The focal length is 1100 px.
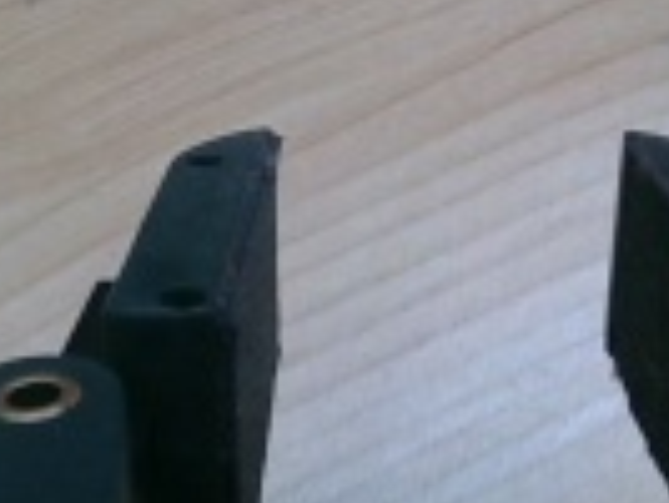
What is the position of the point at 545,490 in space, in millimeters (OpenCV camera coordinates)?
(29, 32, 151)

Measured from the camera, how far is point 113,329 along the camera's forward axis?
2.89 inches

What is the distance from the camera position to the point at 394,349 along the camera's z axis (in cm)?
16.5

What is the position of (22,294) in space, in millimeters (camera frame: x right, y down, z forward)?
(-48, 6, 170)

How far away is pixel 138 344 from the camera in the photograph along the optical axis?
0.073 m

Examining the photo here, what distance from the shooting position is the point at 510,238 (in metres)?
0.177

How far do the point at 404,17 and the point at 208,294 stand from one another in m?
0.145

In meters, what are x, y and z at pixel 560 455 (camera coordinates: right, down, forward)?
(0.031, 0.028, 0.154)

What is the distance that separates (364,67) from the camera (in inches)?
7.95

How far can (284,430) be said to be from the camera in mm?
156

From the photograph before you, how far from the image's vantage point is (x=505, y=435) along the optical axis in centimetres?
15.6

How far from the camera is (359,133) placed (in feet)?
0.629

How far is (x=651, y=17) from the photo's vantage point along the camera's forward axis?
0.211 meters

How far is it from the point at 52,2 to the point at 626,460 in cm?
13.7
